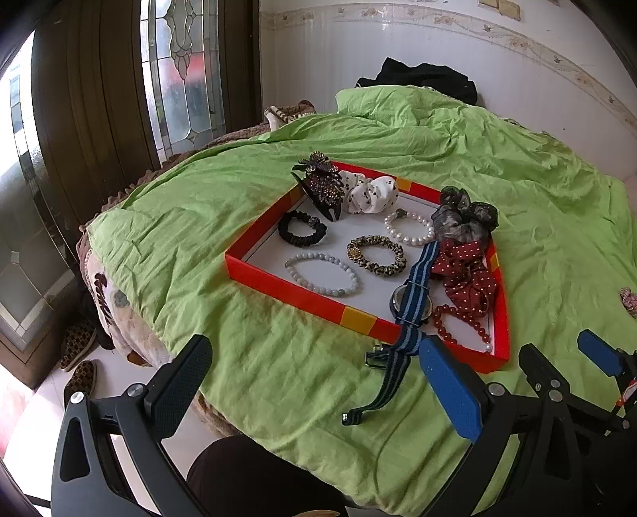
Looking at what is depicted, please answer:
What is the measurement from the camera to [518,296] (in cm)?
22.4

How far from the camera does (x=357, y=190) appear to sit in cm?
28.2

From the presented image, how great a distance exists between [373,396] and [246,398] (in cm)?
9.4

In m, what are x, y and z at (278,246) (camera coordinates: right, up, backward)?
(-0.042, 0.013, -0.257)

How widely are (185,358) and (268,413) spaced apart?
0.102 metres

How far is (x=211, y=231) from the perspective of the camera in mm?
264

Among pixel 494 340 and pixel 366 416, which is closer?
pixel 366 416

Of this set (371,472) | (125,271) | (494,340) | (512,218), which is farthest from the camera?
(512,218)

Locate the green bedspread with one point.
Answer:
[518, 167]

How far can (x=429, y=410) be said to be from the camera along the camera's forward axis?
0.138m

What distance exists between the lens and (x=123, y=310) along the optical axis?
0.769 feet

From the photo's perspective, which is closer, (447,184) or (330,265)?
(330,265)

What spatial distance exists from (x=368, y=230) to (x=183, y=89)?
0.954 metres

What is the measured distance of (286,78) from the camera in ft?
3.145

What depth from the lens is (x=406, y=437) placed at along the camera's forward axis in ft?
0.422

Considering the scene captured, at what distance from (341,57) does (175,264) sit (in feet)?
3.490

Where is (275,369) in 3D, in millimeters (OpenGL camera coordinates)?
(-32, -82, -167)

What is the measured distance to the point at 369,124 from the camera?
1.934 feet
